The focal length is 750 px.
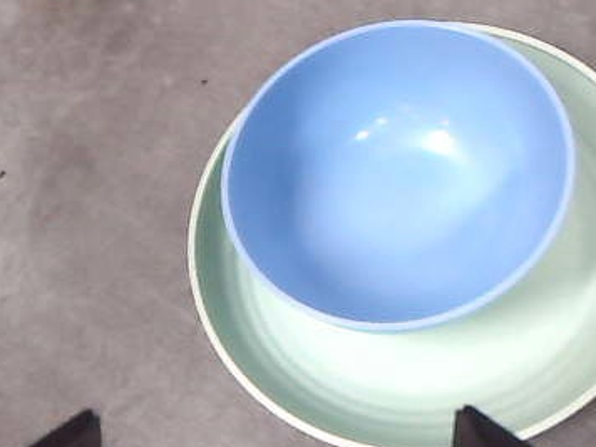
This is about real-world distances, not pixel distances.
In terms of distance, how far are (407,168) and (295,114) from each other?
60mm

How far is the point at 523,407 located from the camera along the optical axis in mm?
293

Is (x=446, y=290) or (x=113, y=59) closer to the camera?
(x=446, y=290)

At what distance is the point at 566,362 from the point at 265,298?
5.11 inches

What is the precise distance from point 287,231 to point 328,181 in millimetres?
38

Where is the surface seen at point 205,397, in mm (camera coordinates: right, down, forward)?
(-42, 78, 335)

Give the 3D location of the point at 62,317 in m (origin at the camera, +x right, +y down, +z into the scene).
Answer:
(-0.115, 0.046, 0.366)

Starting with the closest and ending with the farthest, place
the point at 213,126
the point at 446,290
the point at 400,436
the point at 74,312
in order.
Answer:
the point at 400,436 → the point at 446,290 → the point at 74,312 → the point at 213,126

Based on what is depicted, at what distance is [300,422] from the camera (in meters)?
0.300

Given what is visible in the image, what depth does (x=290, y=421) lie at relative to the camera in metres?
0.302

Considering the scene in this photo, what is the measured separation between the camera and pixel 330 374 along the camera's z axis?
32.3cm

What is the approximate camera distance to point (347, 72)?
1.122ft

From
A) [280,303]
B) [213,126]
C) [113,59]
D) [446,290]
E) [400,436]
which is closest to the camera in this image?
[400,436]

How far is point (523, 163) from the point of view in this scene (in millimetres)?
323

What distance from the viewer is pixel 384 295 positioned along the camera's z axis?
1.065ft

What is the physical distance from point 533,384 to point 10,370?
0.785ft

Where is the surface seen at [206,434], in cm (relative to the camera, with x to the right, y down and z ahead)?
(-4.0, 9.3, 32.8)

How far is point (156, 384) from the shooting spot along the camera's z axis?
0.342 metres

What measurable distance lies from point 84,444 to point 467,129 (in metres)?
0.277

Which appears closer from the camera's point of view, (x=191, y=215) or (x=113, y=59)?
(x=191, y=215)

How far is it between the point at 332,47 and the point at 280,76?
2.6 cm

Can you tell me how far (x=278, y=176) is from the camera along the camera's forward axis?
34.3 centimetres

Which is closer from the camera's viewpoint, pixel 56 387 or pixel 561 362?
pixel 561 362
